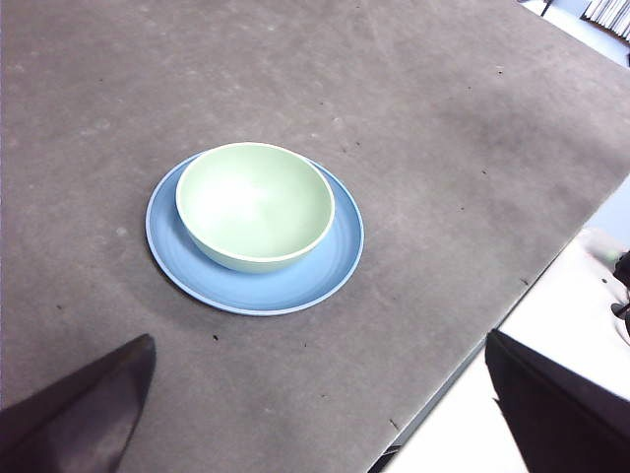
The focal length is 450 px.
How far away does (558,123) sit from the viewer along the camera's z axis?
2.224 ft

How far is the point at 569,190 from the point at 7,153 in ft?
2.12

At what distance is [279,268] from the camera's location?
396 mm

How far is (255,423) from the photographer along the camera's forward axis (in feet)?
1.10

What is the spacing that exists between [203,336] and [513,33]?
80.0 cm

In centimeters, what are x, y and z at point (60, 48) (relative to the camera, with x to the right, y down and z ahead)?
(-31.7, -22.8, 54.2)

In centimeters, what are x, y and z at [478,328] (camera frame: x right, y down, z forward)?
(14.8, 8.7, 42.6)

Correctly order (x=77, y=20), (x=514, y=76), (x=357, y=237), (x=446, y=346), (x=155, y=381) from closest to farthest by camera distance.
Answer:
(x=155, y=381) < (x=446, y=346) < (x=357, y=237) < (x=77, y=20) < (x=514, y=76)

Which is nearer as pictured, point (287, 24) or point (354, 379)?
point (354, 379)

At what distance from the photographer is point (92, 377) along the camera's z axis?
0.314 feet

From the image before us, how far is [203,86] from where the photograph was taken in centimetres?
55.8

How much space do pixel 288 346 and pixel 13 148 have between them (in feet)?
1.10

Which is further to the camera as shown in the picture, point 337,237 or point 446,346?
point 337,237

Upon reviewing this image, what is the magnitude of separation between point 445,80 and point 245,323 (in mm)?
506

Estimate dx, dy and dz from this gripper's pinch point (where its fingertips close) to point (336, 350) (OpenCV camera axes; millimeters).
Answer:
(11, 67, 260)

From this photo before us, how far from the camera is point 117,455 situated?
0.342ft

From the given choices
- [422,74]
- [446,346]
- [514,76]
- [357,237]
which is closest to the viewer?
[446,346]

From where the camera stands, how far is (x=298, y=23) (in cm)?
69.7

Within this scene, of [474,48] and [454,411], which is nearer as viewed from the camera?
[454,411]

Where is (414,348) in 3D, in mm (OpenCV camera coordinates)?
(82, 99, 399)

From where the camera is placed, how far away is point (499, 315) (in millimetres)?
439

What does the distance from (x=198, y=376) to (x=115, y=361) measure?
259mm

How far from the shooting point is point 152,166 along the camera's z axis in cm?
46.4

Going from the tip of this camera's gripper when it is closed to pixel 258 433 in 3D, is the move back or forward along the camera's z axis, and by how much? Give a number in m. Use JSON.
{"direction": "forward", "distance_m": 0.208}

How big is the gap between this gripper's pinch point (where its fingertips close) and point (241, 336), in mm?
264

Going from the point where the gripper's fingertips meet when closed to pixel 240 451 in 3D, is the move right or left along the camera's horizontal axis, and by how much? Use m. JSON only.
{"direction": "left", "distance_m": 0.059}

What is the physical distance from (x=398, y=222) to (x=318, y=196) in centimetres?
9.8
